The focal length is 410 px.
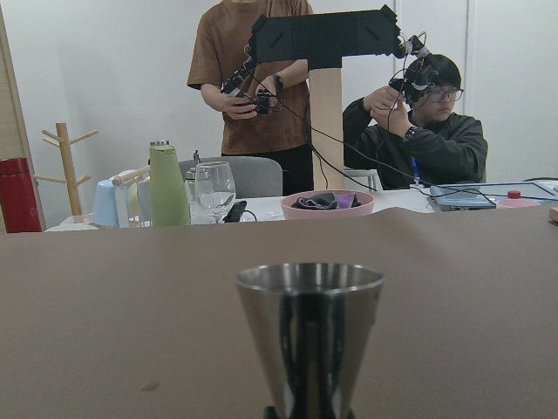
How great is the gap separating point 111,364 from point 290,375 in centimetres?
23.5

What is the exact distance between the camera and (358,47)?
1.18m

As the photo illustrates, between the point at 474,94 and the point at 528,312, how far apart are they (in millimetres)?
2435

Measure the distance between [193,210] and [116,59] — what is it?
2.02 metres

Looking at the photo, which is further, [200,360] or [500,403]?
[200,360]

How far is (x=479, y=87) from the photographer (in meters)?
2.43

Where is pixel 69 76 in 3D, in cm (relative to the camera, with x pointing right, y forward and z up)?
(-126.9, 244.4, 81.8)

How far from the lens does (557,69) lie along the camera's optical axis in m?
2.40

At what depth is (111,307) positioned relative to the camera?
0.41 m

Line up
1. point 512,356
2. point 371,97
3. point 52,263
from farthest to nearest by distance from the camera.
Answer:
point 371,97 > point 52,263 > point 512,356

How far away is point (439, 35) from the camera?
2365 mm

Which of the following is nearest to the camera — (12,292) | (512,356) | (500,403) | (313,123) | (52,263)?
(500,403)

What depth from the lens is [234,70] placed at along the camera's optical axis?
1.59m

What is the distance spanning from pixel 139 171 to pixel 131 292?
0.51 m

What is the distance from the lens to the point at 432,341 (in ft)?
1.04

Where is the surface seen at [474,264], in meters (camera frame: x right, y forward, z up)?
(0.220, 0.457, -0.059)

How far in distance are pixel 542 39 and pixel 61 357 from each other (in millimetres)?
2884

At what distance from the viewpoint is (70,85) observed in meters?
2.46

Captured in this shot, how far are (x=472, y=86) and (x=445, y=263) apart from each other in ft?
7.67

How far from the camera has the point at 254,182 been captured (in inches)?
55.72

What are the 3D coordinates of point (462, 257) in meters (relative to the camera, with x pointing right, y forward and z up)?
(0.216, 0.479, -0.053)

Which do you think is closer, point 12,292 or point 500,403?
point 500,403

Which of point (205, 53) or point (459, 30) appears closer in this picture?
point (205, 53)
